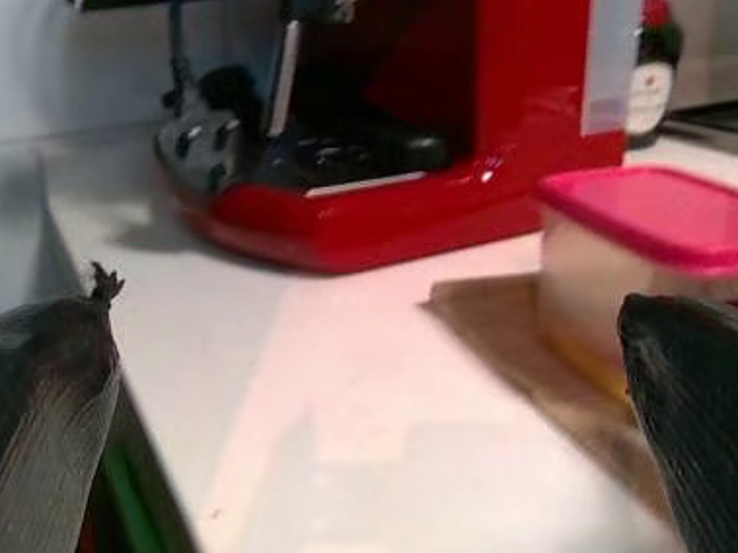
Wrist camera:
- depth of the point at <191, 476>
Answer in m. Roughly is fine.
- 0.27 metres.
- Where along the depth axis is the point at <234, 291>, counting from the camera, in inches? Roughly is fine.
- 16 inches.
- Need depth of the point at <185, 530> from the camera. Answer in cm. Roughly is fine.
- 25 centimetres.
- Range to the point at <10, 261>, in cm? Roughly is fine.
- 58 centimetres.
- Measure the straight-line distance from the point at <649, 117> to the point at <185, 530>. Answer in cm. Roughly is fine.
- 53 centimetres.
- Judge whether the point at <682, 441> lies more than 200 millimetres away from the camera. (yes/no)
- No.
